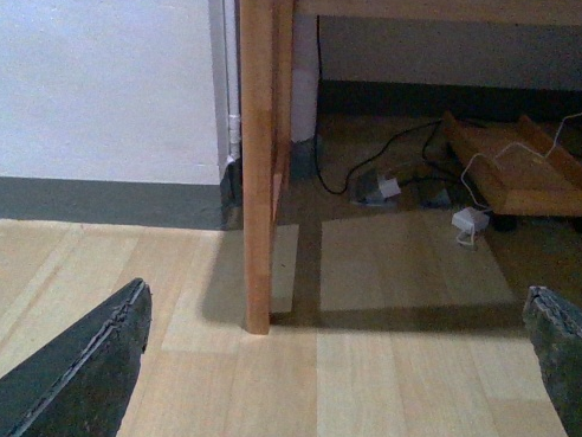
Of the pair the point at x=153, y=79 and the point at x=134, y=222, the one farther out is the point at x=134, y=222.
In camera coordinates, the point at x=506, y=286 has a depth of 87.1 cm.
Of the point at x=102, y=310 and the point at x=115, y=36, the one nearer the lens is the point at x=102, y=310.
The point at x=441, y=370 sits 70.9 cm from the camera.
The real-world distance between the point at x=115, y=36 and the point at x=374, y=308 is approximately 64.7 cm.
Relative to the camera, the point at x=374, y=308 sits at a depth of 81.9 cm.
